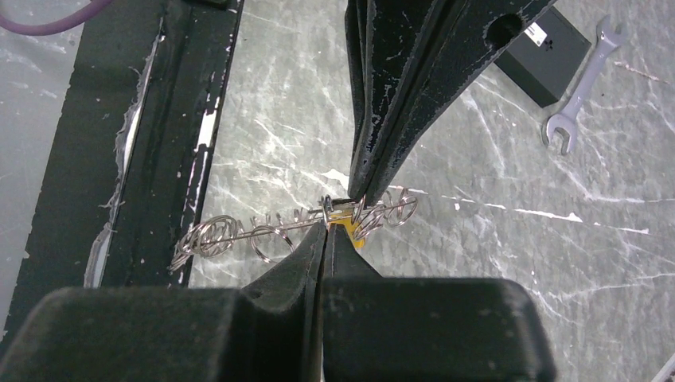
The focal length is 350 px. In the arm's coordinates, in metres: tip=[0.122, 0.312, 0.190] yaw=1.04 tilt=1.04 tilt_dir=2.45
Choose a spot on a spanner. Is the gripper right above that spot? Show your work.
Spanner: pixel (561, 123)
Going straight down, the gripper lands at: (286, 237)
Gap right in the image ≈ 0.328 m
Gap up in the image ≈ 0.138 m
Image right, in the arm's axes = (cos(yaw), sin(yaw)) = (cos(1.04), sin(1.04)) = (0.506, 0.862)
Image up, in the arm's axes = (-sin(yaw), cos(yaw)) = (-0.862, 0.506)
Move = gap right × image right + gap up × image up = 0.328 × (0.506, 0.862) + 0.138 × (-0.862, 0.506) = (0.047, 0.353) m
Goal = tip + move = (0.122, 0.312) + (0.047, 0.353) = (0.169, 0.665) m
Length of the move = √(0.047² + 0.353²) = 0.356 m
Lined up (within 0.02 m)? 0.356 ≥ 0.02, so no
